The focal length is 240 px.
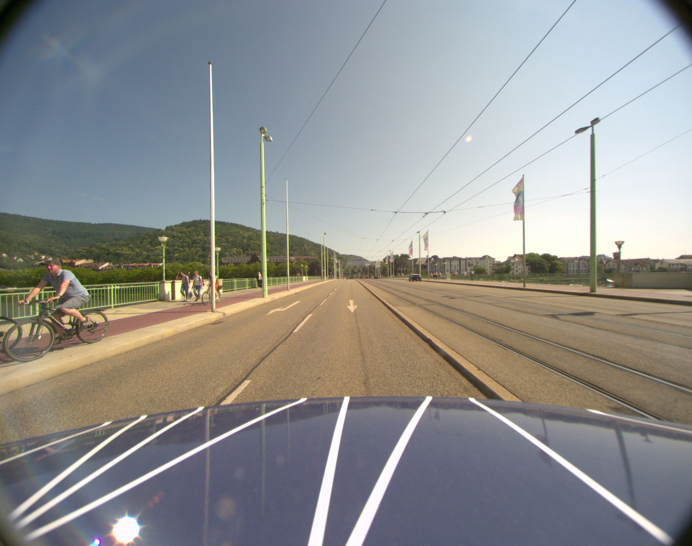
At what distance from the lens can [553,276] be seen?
78.4ft

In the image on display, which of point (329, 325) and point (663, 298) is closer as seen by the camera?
point (329, 325)

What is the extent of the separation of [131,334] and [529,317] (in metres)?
12.1

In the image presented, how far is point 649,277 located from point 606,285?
2.43 m

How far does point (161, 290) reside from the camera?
12.9 m

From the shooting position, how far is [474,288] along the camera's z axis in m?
23.9

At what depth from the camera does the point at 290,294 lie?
1939 centimetres

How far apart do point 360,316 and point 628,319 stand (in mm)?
8718

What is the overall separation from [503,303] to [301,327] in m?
9.42

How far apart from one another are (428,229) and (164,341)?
47.6 metres

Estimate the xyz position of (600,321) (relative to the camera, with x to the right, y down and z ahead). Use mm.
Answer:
(7328, 1335, 7023)

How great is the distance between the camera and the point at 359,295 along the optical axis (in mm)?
17512

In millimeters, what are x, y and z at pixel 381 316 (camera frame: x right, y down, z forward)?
(1306, 1540, 9298)

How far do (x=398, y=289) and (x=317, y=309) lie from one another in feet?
38.8

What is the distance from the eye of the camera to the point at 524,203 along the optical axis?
21261mm

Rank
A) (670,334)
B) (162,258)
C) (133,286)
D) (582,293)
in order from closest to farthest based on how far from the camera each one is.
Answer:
(670,334)
(133,286)
(162,258)
(582,293)

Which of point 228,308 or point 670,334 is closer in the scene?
point 670,334

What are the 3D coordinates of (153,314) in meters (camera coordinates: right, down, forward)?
(-7.83, 1.56, 9.82)

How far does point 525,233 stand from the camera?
21266mm

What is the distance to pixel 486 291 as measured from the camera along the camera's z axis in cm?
1926

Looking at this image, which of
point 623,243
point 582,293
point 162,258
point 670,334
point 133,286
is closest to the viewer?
point 670,334

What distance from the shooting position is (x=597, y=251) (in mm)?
15257

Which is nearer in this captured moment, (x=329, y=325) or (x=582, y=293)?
(x=329, y=325)
